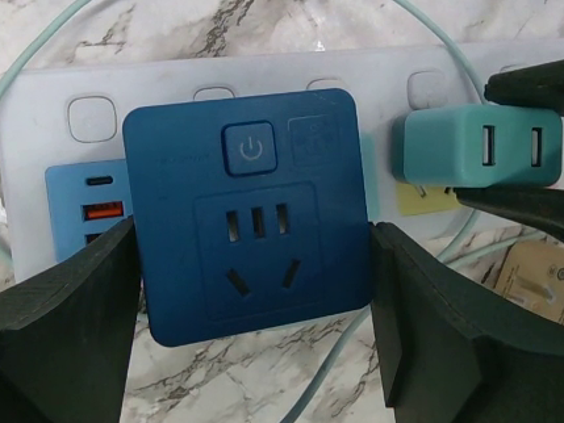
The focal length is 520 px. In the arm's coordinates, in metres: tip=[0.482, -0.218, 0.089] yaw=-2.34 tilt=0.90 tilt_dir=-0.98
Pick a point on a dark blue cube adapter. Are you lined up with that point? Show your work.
Dark blue cube adapter: at (250, 214)
Going straight down, the gripper lands at: (261, 234)
Gap right in the image ≈ -0.008 m
Gap up in the image ≈ 0.008 m
Image right, in the arm's axes = (cos(yaw), sin(yaw)) = (cos(-2.34), sin(-2.34)) = (-0.696, -0.718)
Image up, in the arm's axes = (-sin(yaw), cos(yaw)) = (0.718, -0.696)
Move = gap right × image right + gap up × image up = -0.008 × (-0.696, -0.718) + 0.008 × (0.718, -0.696) = (0.011, 0.000) m
Target = tip + move = (0.482, -0.218) + (0.011, 0.000) = (0.493, -0.218) m
Distance to move = √(0.011² + 0.000²) = 0.011 m
Lined up (within 0.02 m)? 0.011 < 0.02, so yes
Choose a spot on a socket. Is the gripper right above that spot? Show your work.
Socket: at (175, 74)
Going straight down, the gripper lands at: (261, 234)
Gap right in the image ≈ -0.022 m
Gap up in the image ≈ 0.052 m
Image right, in the arm's axes = (cos(yaw), sin(yaw)) = (cos(-2.34), sin(-2.34)) = (-0.696, -0.718)
Image up, in the arm's axes = (-sin(yaw), cos(yaw)) = (0.718, -0.696)
Move = gap right × image right + gap up × image up = -0.022 × (-0.696, -0.718) + 0.052 × (0.718, -0.696) = (0.053, -0.020) m
Target = tip + move = (0.482, -0.218) + (0.053, -0.020) = (0.535, -0.238) m
Distance to move = √(0.053² + (-0.020)²) = 0.057 m
Lined up (within 0.02 m)? 0.057 ≥ 0.02, so no
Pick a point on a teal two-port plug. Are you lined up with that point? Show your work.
Teal two-port plug: at (475, 150)
Going straight down, the gripper lands at: (261, 234)
Gap right in the image ≈ 0.065 m
Gap up in the image ≈ 0.025 m
Image right, in the arm's axes = (cos(yaw), sin(yaw)) = (cos(-2.34), sin(-2.34)) = (-0.696, -0.718)
Image up, in the arm's axes = (-sin(yaw), cos(yaw)) = (0.718, -0.696)
Move = gap right × image right + gap up × image up = 0.065 × (-0.696, -0.718) + 0.025 × (0.718, -0.696) = (-0.027, -0.064) m
Target = tip + move = (0.482, -0.218) + (-0.027, -0.064) = (0.455, -0.282) m
Distance to move = √((-0.027)² + (-0.064)²) = 0.069 m
Lined up (within 0.02 m)? 0.069 ≥ 0.02, so no
